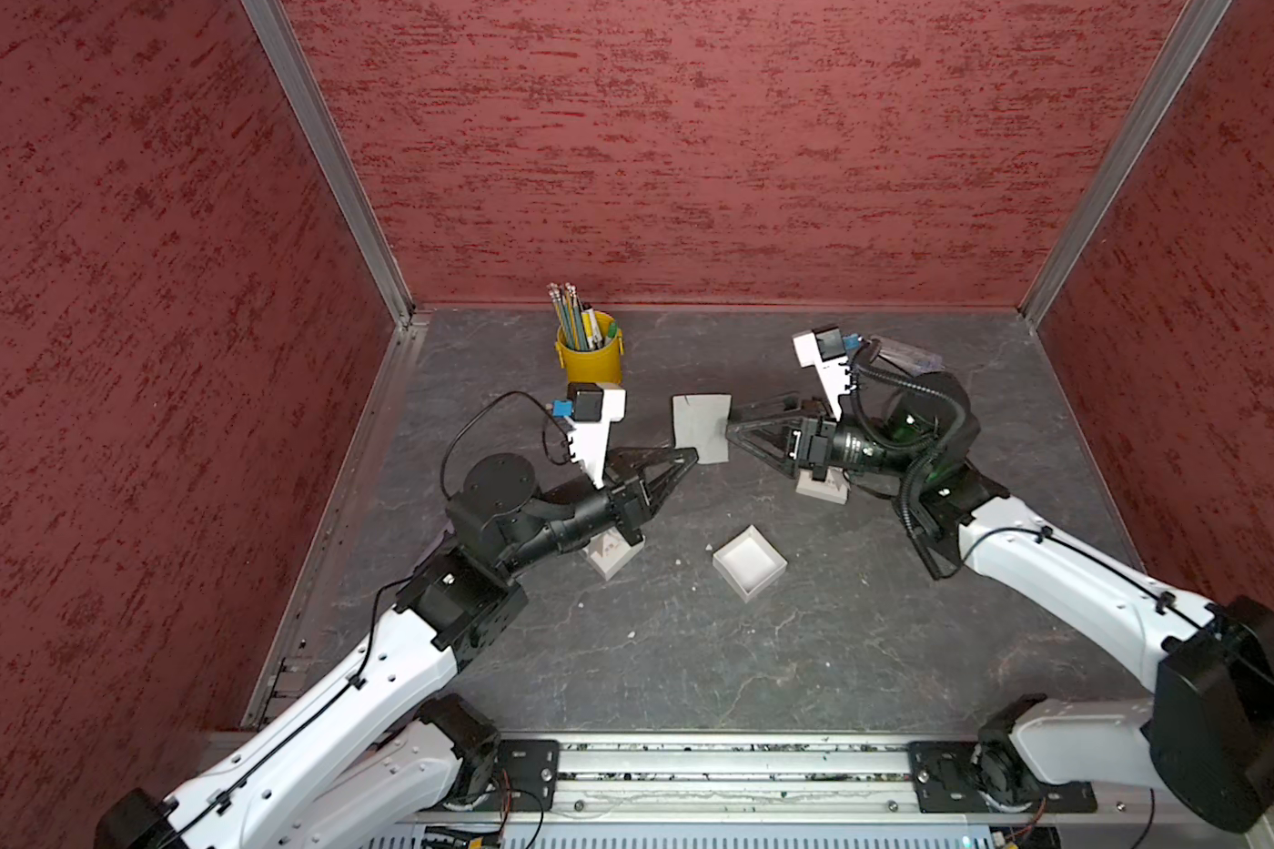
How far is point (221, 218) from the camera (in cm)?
78.9
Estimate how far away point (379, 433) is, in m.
1.097
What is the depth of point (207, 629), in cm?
77.2
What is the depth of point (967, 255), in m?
1.172
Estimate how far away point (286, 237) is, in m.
0.919
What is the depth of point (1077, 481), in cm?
101.4
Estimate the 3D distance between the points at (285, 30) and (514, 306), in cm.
54.9
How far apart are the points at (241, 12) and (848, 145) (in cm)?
82.7
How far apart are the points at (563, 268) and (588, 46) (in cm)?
40.8
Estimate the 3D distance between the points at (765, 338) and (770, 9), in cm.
54.0
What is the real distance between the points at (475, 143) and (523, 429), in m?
0.449
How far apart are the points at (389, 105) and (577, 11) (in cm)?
32.2
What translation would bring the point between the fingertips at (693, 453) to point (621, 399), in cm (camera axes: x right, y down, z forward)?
-6.5, -5.7, -6.2
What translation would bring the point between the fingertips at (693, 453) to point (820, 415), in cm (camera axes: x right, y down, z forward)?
12.2, -3.9, -2.0
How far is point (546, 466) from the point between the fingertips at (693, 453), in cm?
14.5
